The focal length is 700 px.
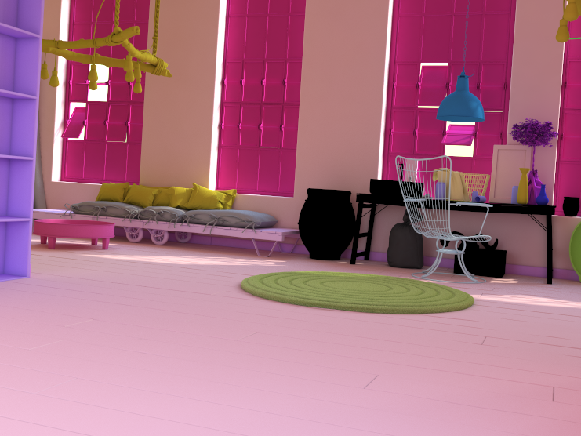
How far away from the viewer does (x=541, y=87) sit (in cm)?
780

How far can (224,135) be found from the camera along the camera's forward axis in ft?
31.2

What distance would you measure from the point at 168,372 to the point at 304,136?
6.10 meters

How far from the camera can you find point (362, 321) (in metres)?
4.49

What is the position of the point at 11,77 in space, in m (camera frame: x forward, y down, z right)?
(5.46, -1.10, -2.17)

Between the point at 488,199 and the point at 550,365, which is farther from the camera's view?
the point at 488,199

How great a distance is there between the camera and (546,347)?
400 cm

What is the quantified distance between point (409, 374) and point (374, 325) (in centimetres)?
113

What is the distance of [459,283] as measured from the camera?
22.3ft

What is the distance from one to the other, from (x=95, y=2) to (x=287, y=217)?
443 cm

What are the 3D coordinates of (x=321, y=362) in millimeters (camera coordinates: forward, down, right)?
(3355, 696, 152)

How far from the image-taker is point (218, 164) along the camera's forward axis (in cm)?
954

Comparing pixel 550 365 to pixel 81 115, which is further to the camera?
pixel 81 115

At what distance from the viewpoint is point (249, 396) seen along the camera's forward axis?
2.76 meters

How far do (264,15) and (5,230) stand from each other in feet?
16.5

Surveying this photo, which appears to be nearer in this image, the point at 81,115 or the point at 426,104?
the point at 426,104

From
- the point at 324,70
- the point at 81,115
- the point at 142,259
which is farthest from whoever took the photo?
the point at 81,115

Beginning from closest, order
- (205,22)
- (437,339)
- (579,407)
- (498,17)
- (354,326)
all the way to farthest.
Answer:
(579,407)
(437,339)
(354,326)
(498,17)
(205,22)

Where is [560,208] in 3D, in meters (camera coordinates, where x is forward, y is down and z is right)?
(7.96, -0.10, 3.12)

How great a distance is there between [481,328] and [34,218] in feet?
22.5

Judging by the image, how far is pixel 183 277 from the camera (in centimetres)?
601

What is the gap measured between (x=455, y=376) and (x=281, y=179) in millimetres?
6190

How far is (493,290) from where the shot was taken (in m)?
6.41
